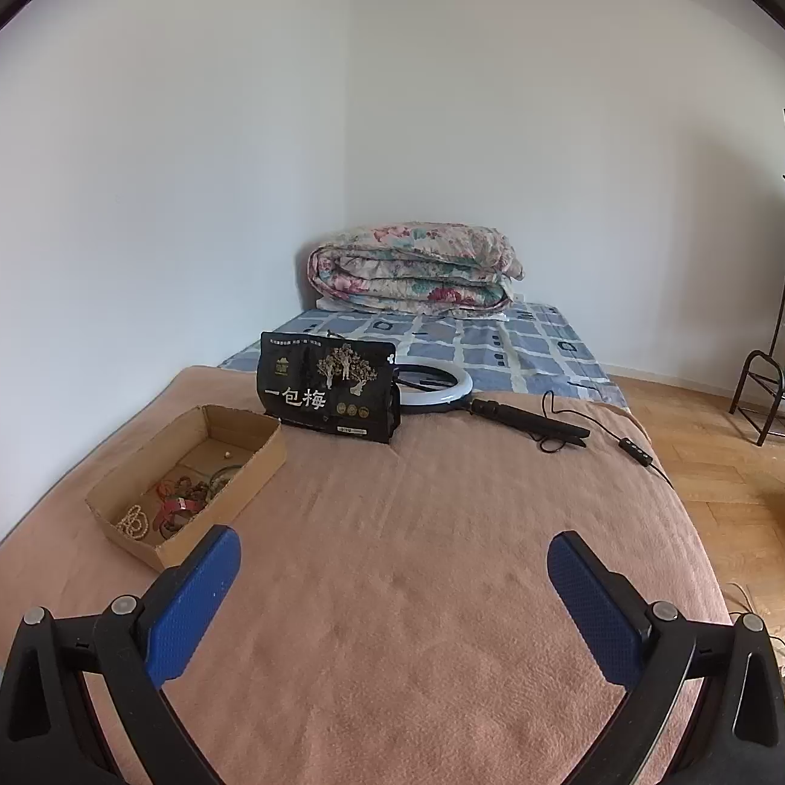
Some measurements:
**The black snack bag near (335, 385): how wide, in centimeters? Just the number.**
14.7

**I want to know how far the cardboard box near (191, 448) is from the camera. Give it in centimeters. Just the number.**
52.6

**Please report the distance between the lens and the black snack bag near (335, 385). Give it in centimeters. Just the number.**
56.4

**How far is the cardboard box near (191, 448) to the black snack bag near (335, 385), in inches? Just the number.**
9.9

